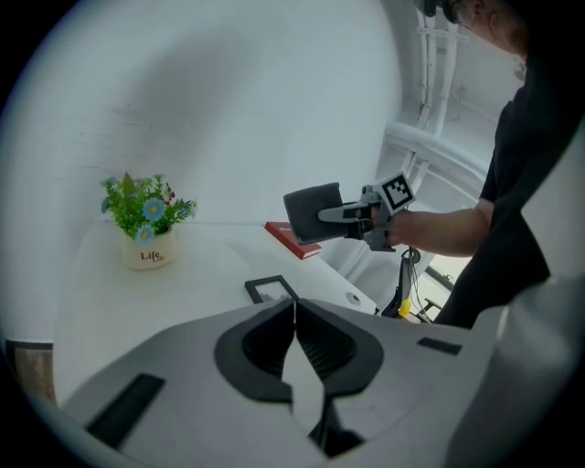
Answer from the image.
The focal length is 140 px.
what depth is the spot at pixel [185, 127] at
Approx. 26.2 cm
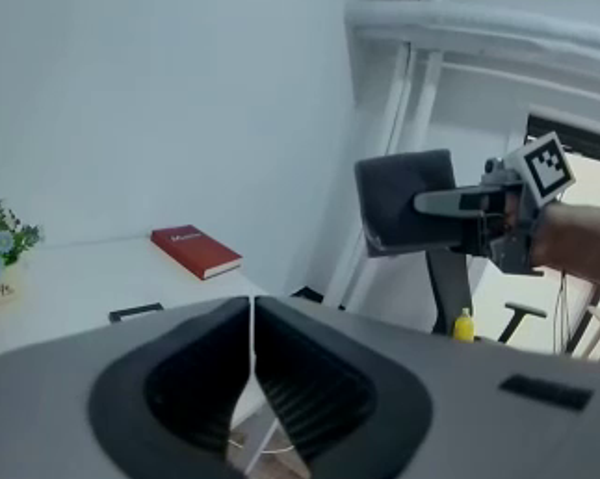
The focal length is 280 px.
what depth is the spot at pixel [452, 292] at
Approx. 143.7 cm
